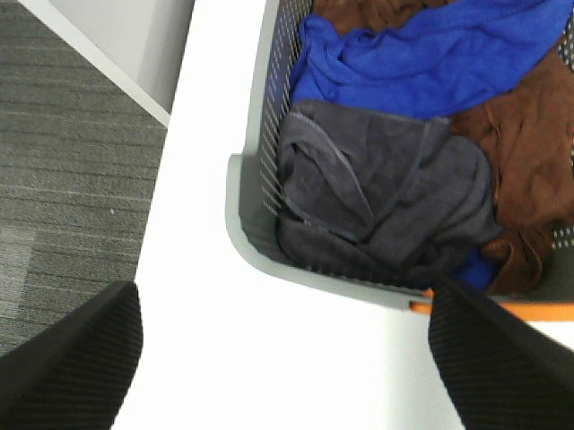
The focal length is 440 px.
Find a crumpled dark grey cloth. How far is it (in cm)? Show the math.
Location: (386, 198)
Edges: (278, 181), (494, 212)
Size in the image = √((494 − 278)² + (212 − 181)²) = 218 px
True size ≈ 18.5 cm
Depth = focal length × true size ÷ size in the image = 440 × 18.5 ÷ 218 = 37.3 cm
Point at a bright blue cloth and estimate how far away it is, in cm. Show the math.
Location: (421, 63)
Edges: (299, 59), (540, 59)
Size in the image = 540 − 299 = 241 px
True size ≈ 21.9 cm
Depth = focal length × true size ÷ size in the image = 440 × 21.9 ÷ 241 = 40.0 cm
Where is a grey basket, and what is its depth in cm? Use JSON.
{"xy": [247, 236], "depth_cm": 27.9}
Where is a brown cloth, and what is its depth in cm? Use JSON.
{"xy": [529, 152], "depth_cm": 37.4}
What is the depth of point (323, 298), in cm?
44.9
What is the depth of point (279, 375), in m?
0.439
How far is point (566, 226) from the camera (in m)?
0.348
